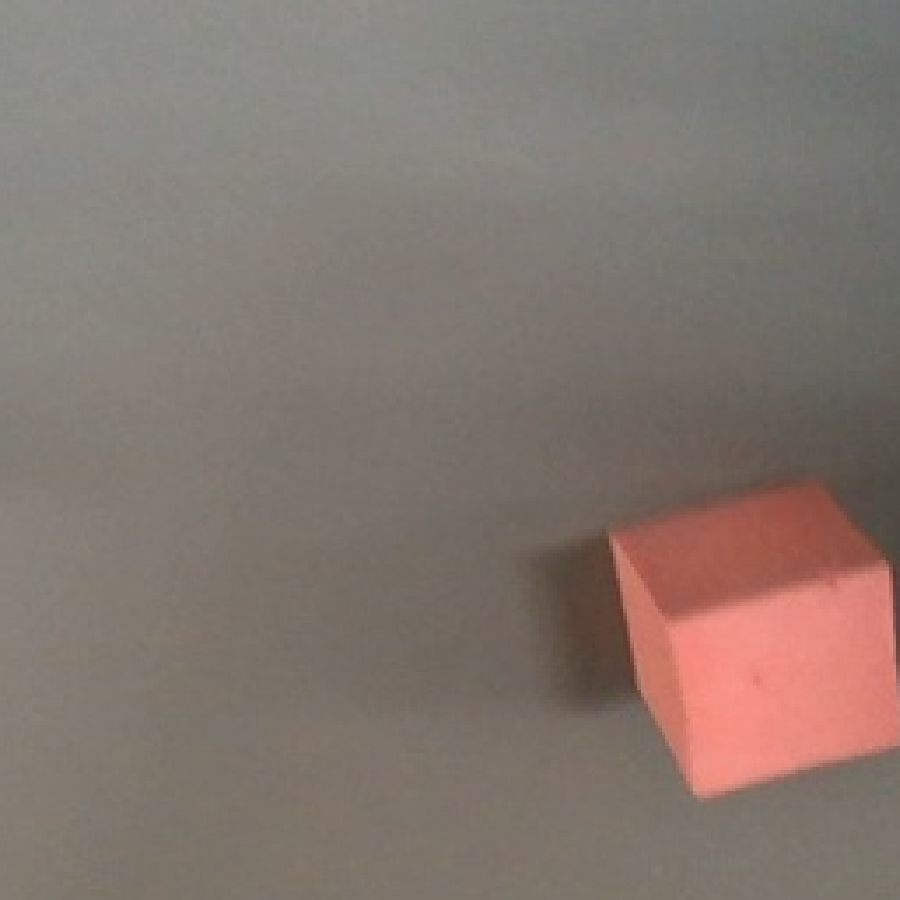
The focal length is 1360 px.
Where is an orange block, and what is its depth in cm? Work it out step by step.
Pixel: (758, 600)
Endpoints: (734, 502), (798, 768)
Apparent span = √((798 - 734)² + (768 - 502)²) = 274 px
Real span ≈ 7.7 cm
Depth = focal length × real span / apparent span = 1360 × 7.7 / 274 = 38.2 cm
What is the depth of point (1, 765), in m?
0.42
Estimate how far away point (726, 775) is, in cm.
37.7
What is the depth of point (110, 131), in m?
0.34
